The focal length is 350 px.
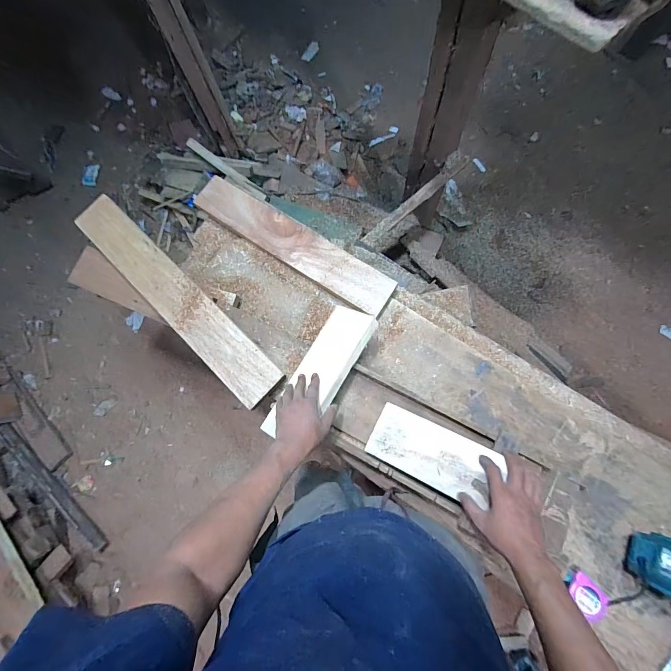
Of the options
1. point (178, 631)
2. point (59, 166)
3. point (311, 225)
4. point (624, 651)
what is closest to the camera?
point (178, 631)

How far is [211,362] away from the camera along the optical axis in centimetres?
77.7

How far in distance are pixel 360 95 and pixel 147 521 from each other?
7.607 ft

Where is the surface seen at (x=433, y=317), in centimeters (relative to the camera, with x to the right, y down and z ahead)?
(24.0, -4.5, 84.6)

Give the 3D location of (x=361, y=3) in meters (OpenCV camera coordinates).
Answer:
(0.156, -1.989, 2.069)

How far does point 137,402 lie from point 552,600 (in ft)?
5.183

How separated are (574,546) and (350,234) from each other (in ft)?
3.469

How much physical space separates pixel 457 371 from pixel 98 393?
1536 mm

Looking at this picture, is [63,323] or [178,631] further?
[63,323]

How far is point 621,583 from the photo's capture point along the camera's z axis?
0.662 metres

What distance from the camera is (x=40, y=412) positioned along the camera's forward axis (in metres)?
1.528

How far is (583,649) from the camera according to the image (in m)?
0.392

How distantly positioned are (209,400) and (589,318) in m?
1.777

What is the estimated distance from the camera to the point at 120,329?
1615 mm

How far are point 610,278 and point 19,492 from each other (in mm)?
2641

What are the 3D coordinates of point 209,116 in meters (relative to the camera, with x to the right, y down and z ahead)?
(-0.489, -0.850, 1.341)

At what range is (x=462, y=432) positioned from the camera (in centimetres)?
68.5

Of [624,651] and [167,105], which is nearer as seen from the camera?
[624,651]

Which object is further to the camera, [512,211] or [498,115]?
[498,115]

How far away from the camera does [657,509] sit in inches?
27.31

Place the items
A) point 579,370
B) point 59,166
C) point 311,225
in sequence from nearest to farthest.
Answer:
point 311,225
point 579,370
point 59,166

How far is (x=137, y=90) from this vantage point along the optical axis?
2.047 m

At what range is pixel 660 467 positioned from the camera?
718mm
